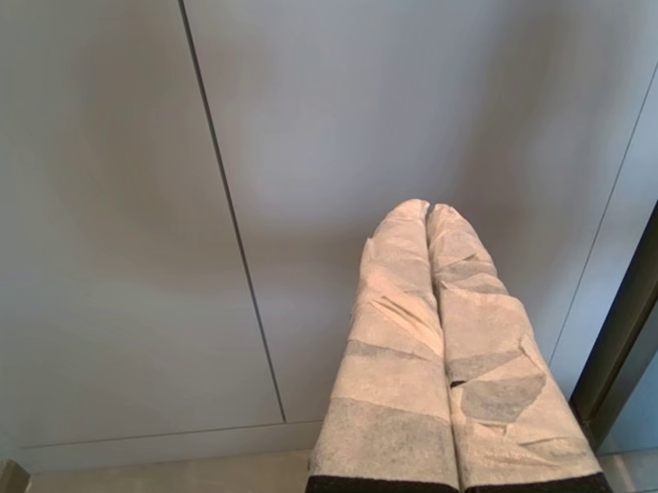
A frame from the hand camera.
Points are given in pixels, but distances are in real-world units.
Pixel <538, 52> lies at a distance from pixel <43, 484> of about 110.5 cm.
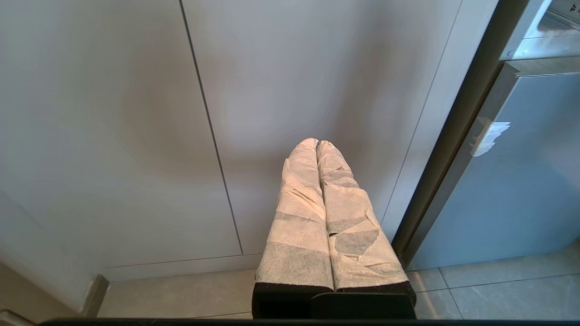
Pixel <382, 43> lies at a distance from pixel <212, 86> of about 32.2 cm.
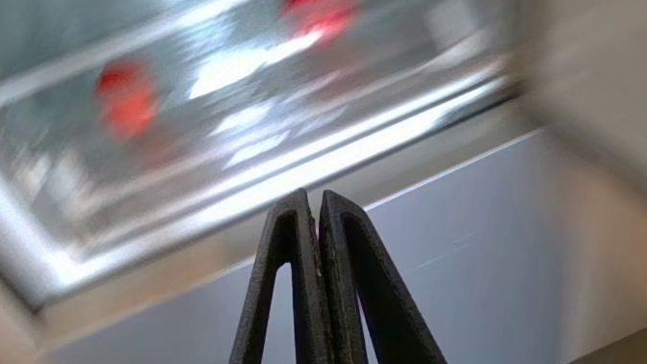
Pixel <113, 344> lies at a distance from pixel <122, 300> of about 4.6 cm.
